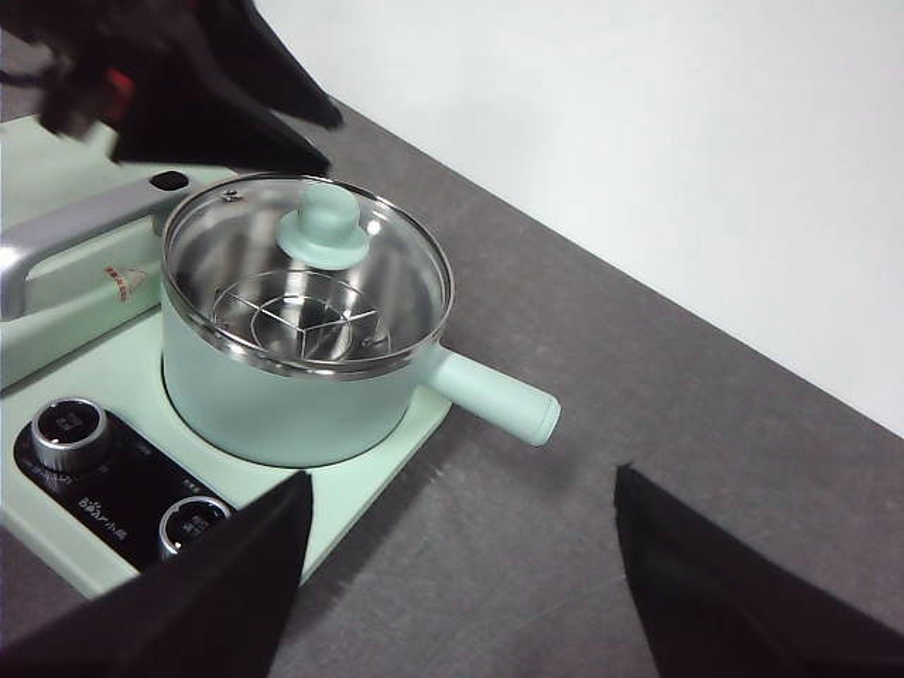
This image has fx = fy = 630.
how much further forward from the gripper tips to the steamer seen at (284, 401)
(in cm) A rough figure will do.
18cm
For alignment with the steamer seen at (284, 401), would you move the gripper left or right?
Left
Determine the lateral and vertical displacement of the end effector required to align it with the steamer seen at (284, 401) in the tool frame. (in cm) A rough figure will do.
Left 9cm; down 7cm
